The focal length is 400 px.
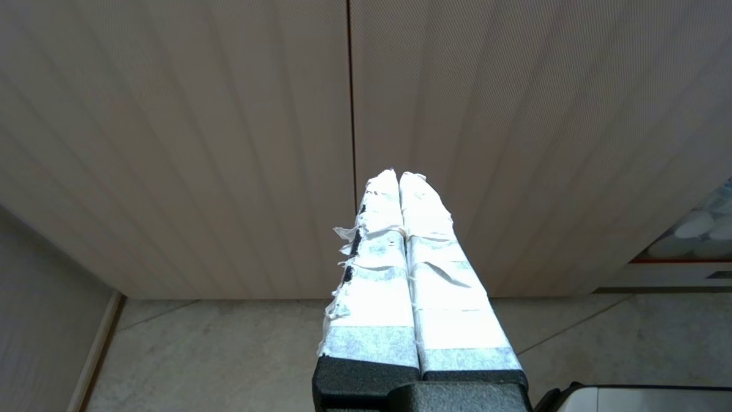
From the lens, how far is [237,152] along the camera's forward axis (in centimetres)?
40.1

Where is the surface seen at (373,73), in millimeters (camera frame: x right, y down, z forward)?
(6, -106, 323)

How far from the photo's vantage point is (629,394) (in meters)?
0.461

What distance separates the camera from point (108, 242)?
0.562m

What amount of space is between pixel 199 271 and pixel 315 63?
1.469 feet

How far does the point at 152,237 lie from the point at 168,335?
0.990 ft

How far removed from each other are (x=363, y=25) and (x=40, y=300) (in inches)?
25.65

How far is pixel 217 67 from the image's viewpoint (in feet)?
1.044

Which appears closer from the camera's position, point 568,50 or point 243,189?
point 568,50

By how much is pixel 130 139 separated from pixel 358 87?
9.21 inches

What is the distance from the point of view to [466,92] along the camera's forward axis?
1.114ft

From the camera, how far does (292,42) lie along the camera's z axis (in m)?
0.300

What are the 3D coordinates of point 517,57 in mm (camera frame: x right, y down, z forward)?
(119, -116, 313)

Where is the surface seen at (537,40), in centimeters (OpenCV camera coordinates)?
(12.9, -12.4, 30.0)

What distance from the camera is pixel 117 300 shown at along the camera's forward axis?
30.15 inches

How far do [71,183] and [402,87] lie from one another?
15.22 inches

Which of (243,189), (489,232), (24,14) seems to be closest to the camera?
(24,14)

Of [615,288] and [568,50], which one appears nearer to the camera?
[568,50]

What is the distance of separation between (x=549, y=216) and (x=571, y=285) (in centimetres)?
26.4

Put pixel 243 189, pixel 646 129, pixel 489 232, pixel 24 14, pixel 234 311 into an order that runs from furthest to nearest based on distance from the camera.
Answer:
1. pixel 234 311
2. pixel 489 232
3. pixel 243 189
4. pixel 646 129
5. pixel 24 14

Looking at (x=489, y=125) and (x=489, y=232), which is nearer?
(x=489, y=125)

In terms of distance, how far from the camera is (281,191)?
456 mm

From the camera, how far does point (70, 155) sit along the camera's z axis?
0.408 meters
